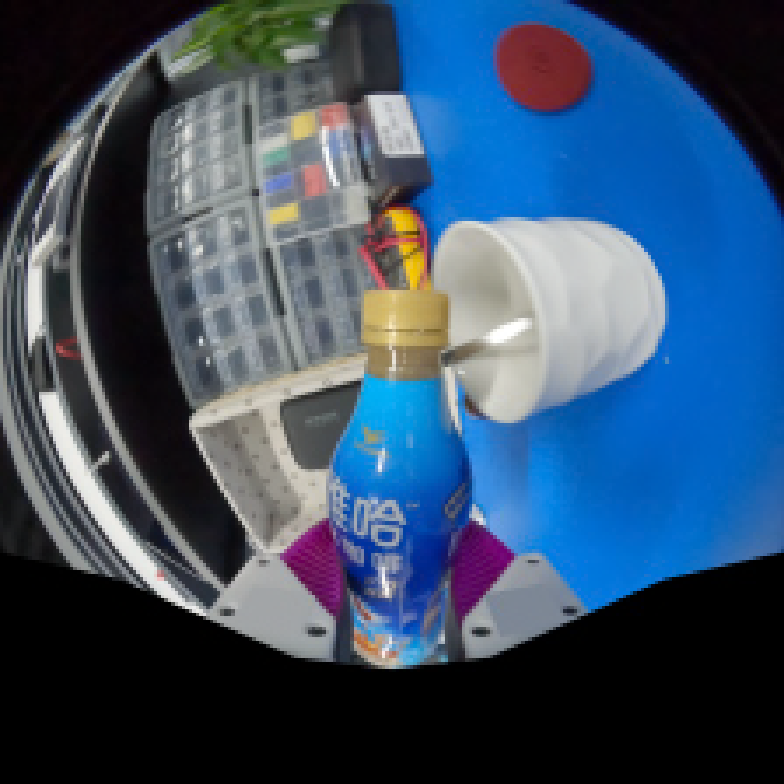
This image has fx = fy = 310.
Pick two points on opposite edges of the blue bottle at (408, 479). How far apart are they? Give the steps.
Physical span ≈ 4.5 cm
Endpoints: (330, 479), (470, 479)
Apparent span = 470 - 330 = 140 px
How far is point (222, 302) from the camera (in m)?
0.369
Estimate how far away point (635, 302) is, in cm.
8.8
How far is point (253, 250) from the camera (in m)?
0.359
